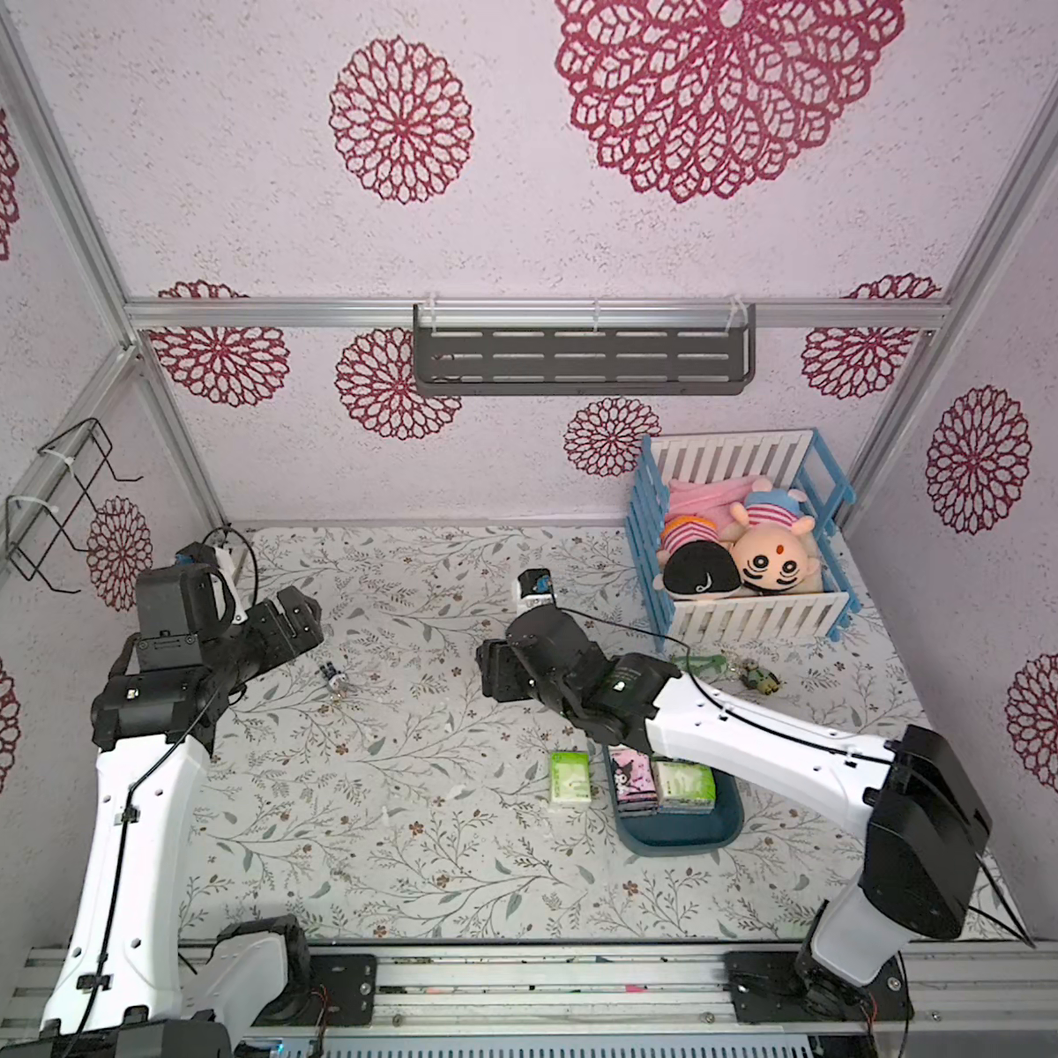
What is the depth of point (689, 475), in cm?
113.9
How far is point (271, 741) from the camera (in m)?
0.96
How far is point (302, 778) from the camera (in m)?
0.92
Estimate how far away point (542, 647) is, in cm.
61.4
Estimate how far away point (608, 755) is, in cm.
88.3
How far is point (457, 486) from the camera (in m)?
1.22
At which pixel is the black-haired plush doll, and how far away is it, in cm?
(698, 565), 101.6 cm
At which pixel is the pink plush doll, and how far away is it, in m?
(702, 508), 1.139 m
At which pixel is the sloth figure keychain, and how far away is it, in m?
(763, 680), 1.009 m
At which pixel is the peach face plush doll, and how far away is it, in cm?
(769, 532), 104.2 cm
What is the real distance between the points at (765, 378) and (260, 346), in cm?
80.4
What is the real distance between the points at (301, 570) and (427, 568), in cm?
22.7
